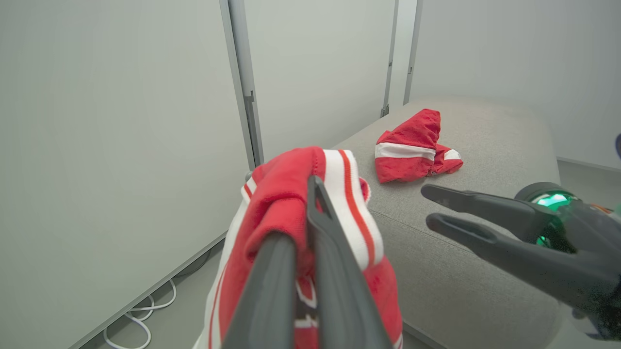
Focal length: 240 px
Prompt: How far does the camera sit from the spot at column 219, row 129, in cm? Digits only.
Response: 68.3

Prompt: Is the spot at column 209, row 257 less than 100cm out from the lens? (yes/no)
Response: Yes

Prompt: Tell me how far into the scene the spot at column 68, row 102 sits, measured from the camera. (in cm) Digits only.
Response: 41.1

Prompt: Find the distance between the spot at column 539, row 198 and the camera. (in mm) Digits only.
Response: 169

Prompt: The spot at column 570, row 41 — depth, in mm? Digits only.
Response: 899

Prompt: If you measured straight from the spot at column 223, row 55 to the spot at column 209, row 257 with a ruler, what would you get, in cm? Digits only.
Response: 65.2

